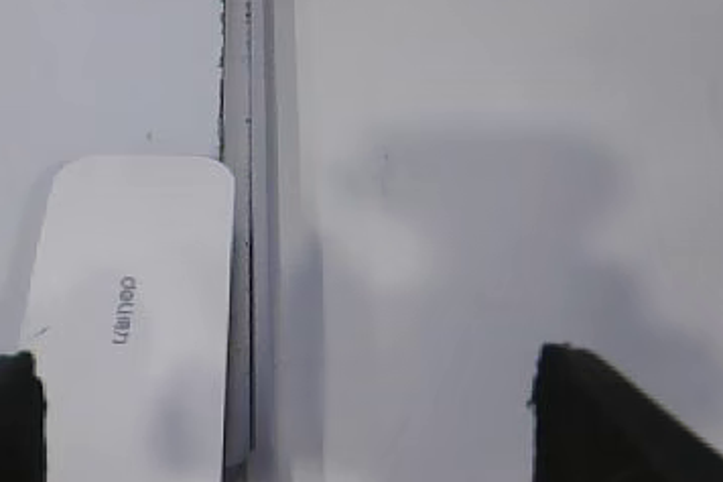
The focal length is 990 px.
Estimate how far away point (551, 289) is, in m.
0.349
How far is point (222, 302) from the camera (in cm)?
29.6
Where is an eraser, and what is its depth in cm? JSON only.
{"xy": [139, 344], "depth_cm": 28.7}
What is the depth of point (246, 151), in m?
0.368
